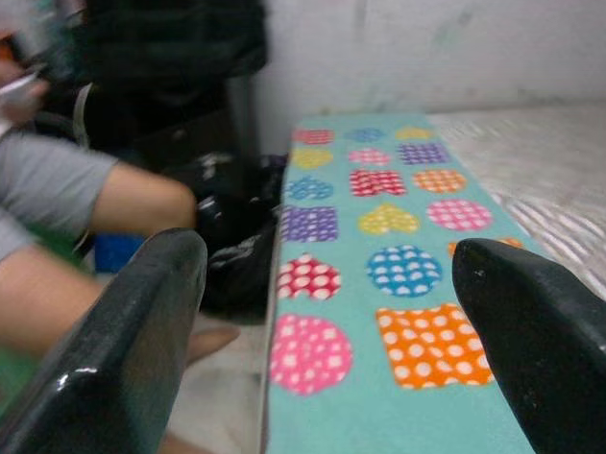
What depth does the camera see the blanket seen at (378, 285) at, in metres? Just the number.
0.648

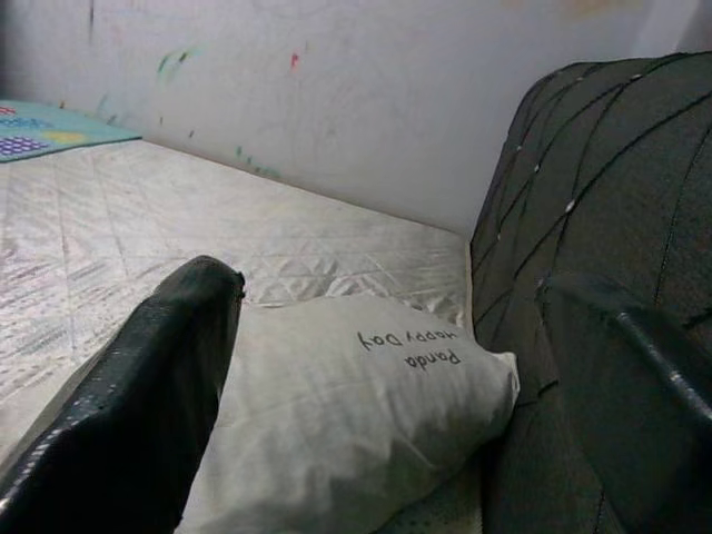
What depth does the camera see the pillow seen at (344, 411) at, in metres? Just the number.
0.451

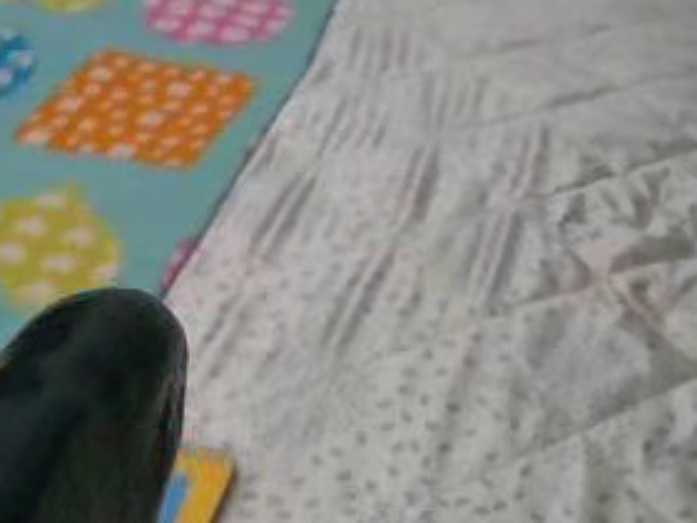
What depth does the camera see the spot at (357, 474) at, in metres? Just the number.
0.511

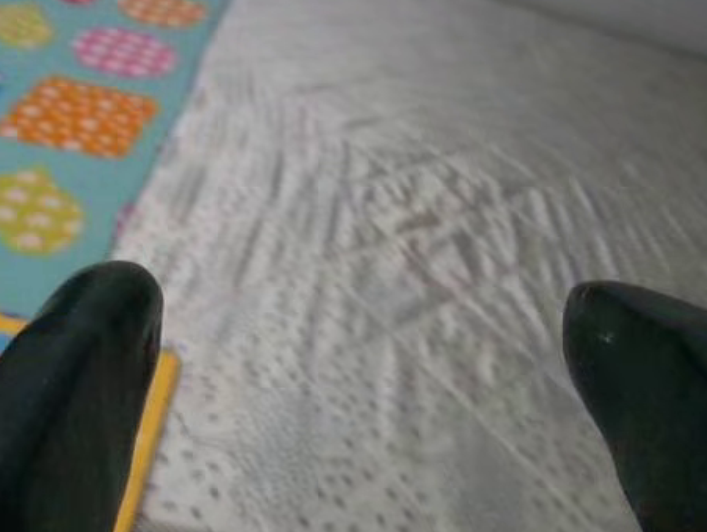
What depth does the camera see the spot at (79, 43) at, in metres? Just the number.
0.792

